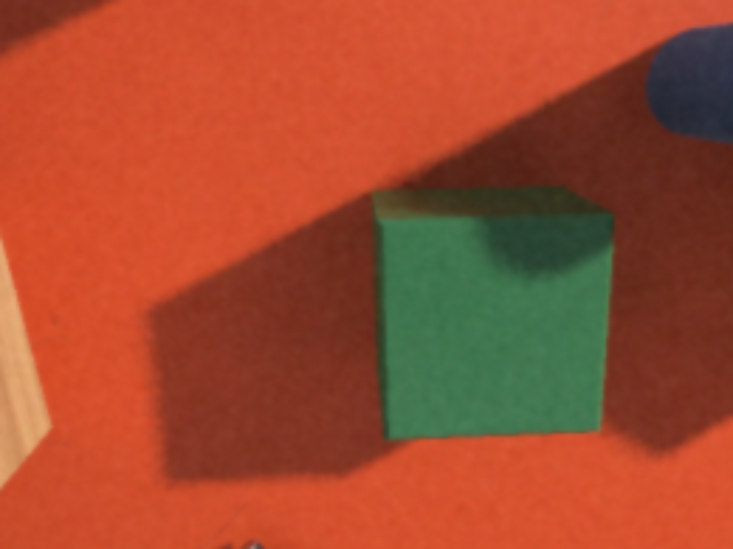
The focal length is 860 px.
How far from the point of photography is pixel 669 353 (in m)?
0.199

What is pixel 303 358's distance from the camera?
197mm

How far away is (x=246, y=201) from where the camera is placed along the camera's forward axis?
0.621 ft

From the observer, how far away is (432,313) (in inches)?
6.00

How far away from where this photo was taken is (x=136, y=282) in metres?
0.193

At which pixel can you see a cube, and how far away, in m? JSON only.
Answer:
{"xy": [489, 311], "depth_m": 0.153}

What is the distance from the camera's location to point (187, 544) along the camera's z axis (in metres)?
0.207
